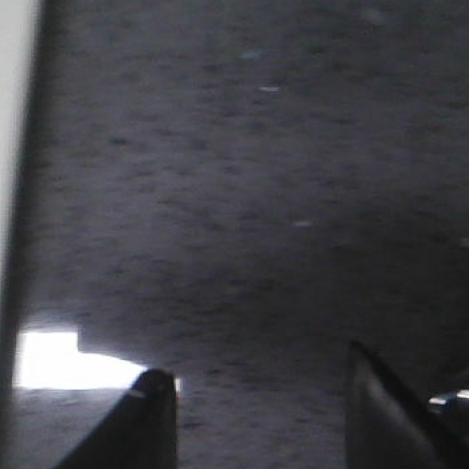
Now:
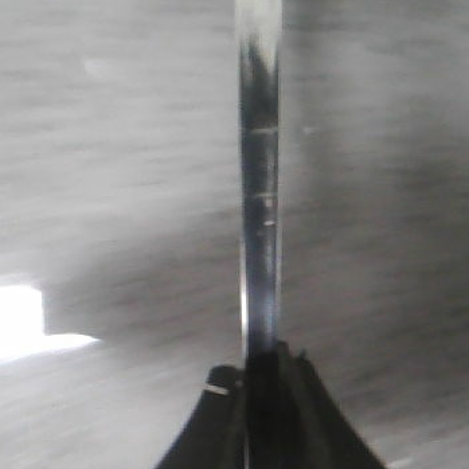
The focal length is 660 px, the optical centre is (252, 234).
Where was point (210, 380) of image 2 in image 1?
on the gripper
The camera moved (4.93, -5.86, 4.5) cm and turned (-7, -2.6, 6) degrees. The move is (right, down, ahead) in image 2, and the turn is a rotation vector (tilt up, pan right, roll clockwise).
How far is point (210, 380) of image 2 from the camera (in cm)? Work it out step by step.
Same point in image 1: it moves with the camera, so can't triangulate
Depth ≈ 10.6 cm
